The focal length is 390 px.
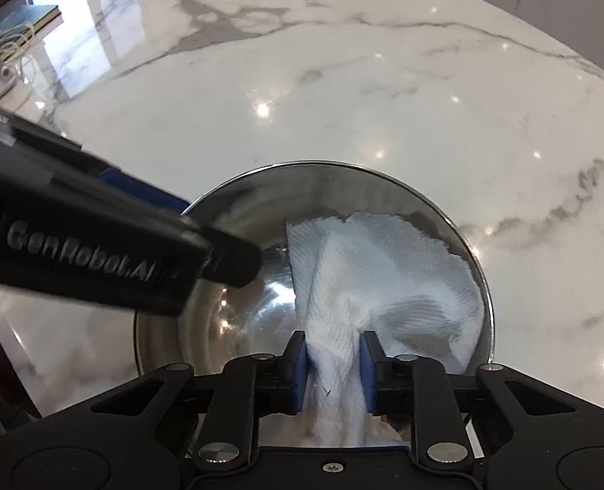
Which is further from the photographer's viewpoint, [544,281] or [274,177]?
[544,281]

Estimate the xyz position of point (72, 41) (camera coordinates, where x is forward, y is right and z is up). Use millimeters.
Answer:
(355, -277, 238)

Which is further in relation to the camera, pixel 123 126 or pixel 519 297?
pixel 123 126

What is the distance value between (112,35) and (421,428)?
455 mm

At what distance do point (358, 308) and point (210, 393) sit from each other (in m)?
0.068

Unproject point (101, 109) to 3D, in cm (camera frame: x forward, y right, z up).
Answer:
(28.9, -17.4, 11.5)

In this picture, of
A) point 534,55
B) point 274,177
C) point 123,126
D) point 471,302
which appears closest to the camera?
point 471,302

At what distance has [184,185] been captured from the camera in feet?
0.807

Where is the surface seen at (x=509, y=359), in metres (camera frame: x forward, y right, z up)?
(0.186, 0.113, -0.064)

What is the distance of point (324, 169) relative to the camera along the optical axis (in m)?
0.150

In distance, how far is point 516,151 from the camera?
25.5cm

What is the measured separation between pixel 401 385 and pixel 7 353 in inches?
9.68

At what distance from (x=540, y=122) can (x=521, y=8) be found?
1152 millimetres

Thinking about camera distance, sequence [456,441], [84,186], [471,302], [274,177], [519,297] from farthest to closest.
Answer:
1. [519,297]
2. [274,177]
3. [471,302]
4. [84,186]
5. [456,441]

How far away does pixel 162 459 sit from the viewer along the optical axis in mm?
53

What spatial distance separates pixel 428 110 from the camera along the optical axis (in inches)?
10.76

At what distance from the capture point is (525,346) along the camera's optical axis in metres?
0.189

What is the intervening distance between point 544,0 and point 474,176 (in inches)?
47.95

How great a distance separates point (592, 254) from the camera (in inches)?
8.40

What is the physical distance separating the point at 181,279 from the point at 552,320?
0.209 metres

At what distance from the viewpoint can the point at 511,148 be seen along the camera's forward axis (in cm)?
25.6

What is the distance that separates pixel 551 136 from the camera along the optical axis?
0.264 m

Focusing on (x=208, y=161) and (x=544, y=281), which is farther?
(x=208, y=161)
